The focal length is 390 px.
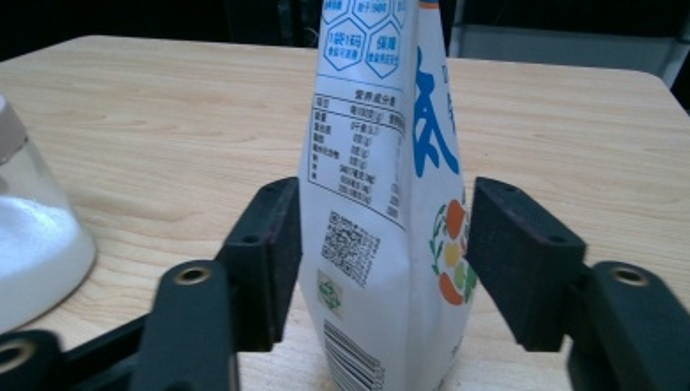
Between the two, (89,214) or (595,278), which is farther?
(89,214)

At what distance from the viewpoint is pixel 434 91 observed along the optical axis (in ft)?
0.286

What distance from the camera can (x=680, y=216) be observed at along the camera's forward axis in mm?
217

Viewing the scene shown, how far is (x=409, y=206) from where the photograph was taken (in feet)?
0.270

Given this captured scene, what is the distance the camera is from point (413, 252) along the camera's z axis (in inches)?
3.29

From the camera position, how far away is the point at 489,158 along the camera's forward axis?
276mm

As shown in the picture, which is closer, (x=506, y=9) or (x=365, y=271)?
(x=365, y=271)

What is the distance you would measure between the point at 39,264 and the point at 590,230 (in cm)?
28.2

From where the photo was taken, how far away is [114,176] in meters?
0.286

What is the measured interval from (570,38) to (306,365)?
1.550 metres

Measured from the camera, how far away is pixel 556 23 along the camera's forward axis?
4.392ft

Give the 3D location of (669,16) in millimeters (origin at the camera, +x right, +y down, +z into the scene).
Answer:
(1031, -568, 1186)

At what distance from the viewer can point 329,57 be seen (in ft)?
0.291

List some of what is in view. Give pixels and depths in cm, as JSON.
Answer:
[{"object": "bag", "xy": [379, 160], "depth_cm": 8.3}]

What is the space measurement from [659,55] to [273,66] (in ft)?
4.596

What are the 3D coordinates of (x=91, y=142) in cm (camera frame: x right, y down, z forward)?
(-21.6, -4.5, 33.0)

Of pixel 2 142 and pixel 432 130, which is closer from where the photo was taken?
pixel 432 130

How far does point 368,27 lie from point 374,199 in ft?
0.120
